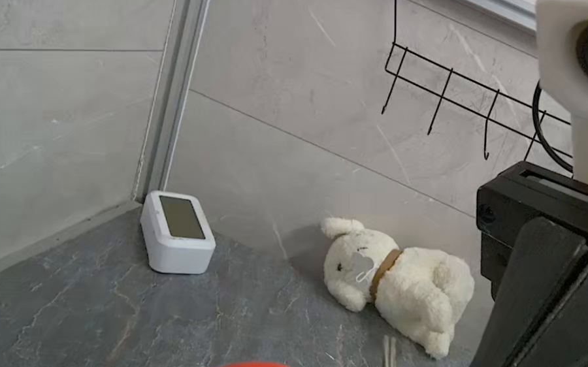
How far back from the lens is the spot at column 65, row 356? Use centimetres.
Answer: 49.7 cm.
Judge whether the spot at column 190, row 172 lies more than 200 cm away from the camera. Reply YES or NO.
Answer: NO.
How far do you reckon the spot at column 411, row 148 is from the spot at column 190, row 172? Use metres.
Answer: 0.391 m.
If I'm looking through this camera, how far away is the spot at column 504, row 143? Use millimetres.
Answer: 634 mm.
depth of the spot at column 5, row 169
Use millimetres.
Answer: 581 mm.
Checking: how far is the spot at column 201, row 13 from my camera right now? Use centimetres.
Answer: 74.7 cm.
